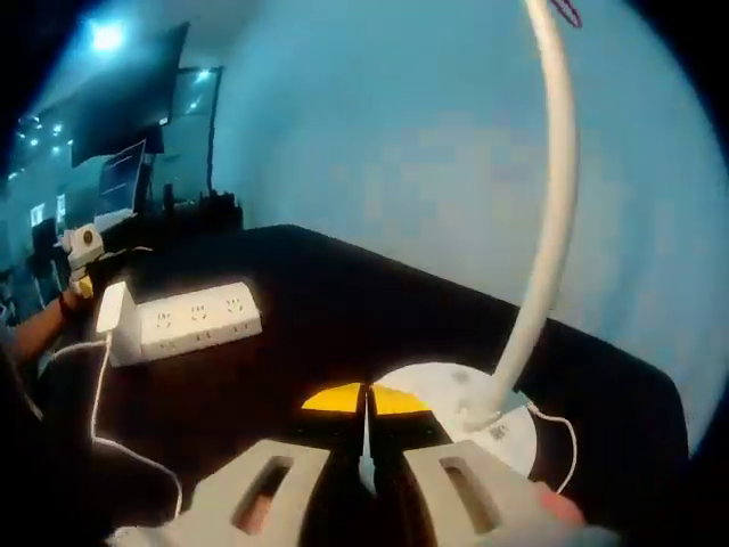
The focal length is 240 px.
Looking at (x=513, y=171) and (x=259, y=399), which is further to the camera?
(x=513, y=171)

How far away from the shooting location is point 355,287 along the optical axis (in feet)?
1.27

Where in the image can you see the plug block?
(112, 310)

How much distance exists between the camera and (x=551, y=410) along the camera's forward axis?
5.87 inches

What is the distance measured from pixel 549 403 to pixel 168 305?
42.5cm

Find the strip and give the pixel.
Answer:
(194, 321)

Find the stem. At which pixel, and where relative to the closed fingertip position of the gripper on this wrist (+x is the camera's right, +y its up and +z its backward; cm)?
(547, 228), offset (8.0, 7.9, 3.2)

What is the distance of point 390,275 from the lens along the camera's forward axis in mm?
448

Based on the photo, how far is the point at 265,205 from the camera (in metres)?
1.04

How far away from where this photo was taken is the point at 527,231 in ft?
1.08

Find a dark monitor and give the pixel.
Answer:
(125, 114)

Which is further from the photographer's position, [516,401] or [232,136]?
[232,136]

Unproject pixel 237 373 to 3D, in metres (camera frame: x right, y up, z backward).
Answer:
(-0.120, -0.090, -0.189)

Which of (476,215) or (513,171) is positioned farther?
(476,215)

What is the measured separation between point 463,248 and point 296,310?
31.5cm

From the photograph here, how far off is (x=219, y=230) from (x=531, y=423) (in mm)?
1589

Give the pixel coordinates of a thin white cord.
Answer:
(97, 399)

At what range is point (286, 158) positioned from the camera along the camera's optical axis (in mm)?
827

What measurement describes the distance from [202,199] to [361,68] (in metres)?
1.18

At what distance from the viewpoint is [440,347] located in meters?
0.26

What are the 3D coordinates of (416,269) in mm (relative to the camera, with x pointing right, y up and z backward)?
(103, 14, -491)

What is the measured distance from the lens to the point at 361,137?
0.54m
